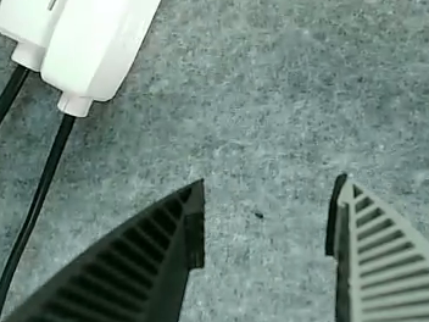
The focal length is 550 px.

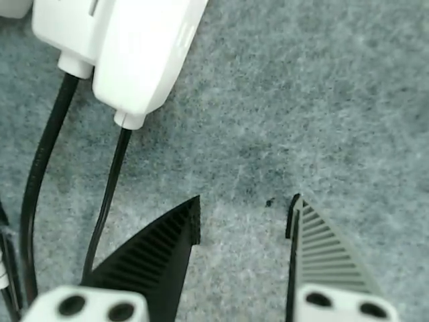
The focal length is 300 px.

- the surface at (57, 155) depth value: 13 centimeters
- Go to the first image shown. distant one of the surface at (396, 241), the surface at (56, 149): the surface at (56, 149)
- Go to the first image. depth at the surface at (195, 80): 20 centimeters
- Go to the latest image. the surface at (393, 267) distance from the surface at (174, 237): 9 centimeters
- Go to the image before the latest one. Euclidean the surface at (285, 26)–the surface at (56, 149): 9 centimeters
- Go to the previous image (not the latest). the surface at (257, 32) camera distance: 19 centimeters
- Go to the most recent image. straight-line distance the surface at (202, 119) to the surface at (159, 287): 6 centimeters
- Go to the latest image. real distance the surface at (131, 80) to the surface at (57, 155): 6 centimeters
